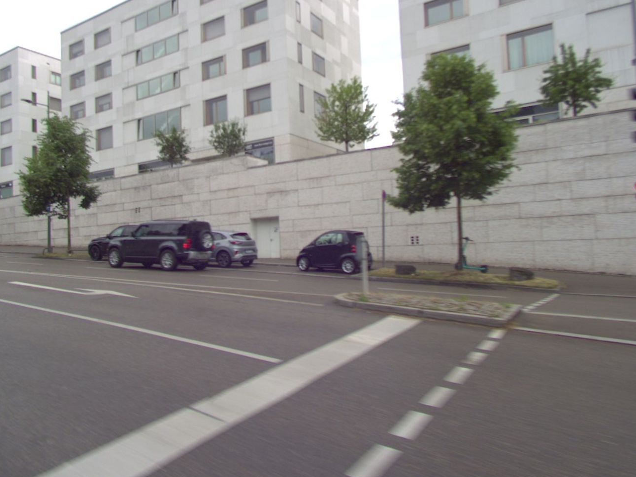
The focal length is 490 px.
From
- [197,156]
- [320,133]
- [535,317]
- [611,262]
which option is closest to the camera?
[535,317]

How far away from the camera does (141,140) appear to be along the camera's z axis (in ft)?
132

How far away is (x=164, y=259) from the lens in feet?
58.5

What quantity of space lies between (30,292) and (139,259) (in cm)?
753

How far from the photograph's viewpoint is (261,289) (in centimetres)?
1285

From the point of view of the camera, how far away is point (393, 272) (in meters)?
19.7

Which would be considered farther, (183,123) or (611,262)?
(183,123)

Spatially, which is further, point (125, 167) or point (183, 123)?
point (125, 167)

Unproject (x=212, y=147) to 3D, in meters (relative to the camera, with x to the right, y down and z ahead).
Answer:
(-6.69, -5.55, 30.31)

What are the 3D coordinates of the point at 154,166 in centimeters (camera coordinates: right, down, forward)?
(-1343, -571, 3898)

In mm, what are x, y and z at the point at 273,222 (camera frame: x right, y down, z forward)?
(-2553, -895, 27906)

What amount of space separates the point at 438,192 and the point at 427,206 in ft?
3.71

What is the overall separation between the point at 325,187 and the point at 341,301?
53.9 ft

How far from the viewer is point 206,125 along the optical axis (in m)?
36.2

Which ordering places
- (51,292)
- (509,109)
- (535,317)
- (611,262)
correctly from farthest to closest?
1. (611,262)
2. (509,109)
3. (51,292)
4. (535,317)

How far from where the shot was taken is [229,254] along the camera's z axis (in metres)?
19.9

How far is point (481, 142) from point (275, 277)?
8.27 metres

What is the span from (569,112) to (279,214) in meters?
14.2

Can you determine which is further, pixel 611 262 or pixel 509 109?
pixel 611 262

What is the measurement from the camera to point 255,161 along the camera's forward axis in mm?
28942

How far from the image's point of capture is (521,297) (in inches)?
544

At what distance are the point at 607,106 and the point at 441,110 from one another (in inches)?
500

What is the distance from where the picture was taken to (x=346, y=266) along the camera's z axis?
715 inches
